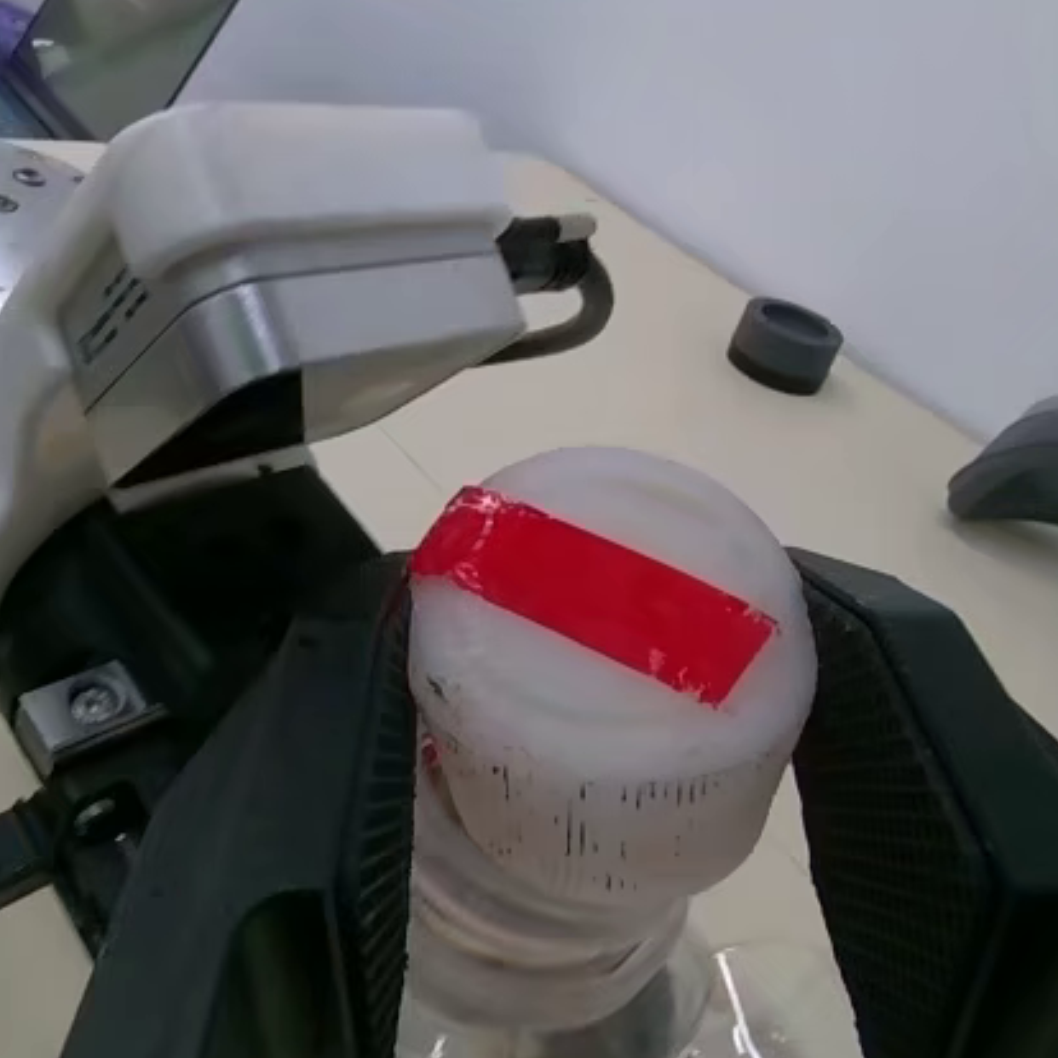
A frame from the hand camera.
Q1. Please tell me how long the red strip is.
A1. The maximum extent of the red strip is roughly 1.2 in.

Q2. Could you work out the distance between the bottle at x=614, y=652 and the white cap at x=601, y=783?
A2. The estimated distance from the white cap at x=601, y=783 to the bottle at x=614, y=652 is 0.4 in.

